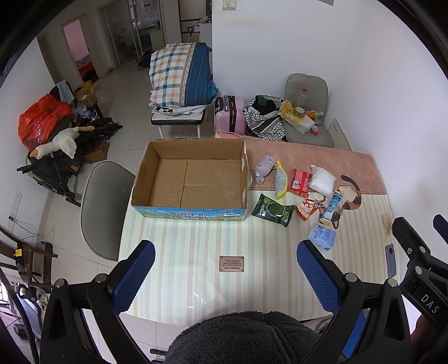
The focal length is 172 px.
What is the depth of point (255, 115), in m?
1.086
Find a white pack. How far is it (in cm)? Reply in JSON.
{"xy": [322, 180], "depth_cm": 54.2}
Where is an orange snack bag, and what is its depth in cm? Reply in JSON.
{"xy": [306, 209], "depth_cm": 52.3}
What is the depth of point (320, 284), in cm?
6.4
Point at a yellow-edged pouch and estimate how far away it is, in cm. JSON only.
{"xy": [280, 180], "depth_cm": 54.5}
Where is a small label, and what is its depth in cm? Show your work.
Location: (232, 264)
Opposite edges: (219, 264), (244, 264)
Span in pixels = 244 − 219 = 25 px
Actual span ≈ 7.0 cm
Distance = focal length × actual span / span in pixels = 172 × 7.0 / 25 = 48.2 cm
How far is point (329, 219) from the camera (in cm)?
50.3
